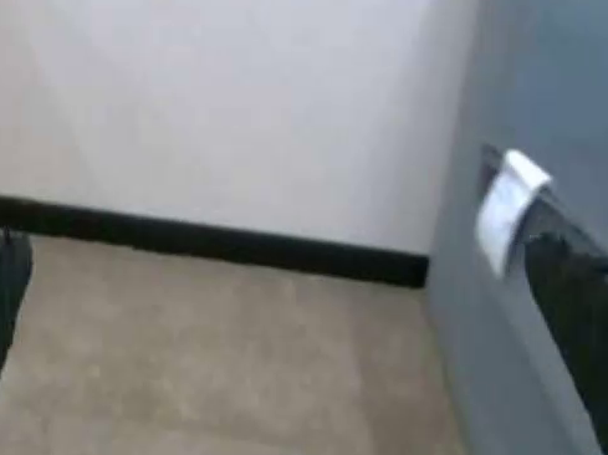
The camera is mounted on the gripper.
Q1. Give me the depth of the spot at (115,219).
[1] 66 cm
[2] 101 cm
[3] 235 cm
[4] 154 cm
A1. 2

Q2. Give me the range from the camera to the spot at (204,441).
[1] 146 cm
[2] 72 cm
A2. 2

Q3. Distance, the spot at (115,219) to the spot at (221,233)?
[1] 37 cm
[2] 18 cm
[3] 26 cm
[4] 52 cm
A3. 2

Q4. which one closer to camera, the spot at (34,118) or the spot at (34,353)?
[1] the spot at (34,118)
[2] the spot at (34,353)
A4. 2

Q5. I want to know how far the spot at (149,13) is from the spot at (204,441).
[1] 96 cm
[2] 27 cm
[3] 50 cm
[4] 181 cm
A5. 3

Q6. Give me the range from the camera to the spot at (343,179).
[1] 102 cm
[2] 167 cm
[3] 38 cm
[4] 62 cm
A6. 1

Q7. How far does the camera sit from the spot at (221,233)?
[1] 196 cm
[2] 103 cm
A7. 2

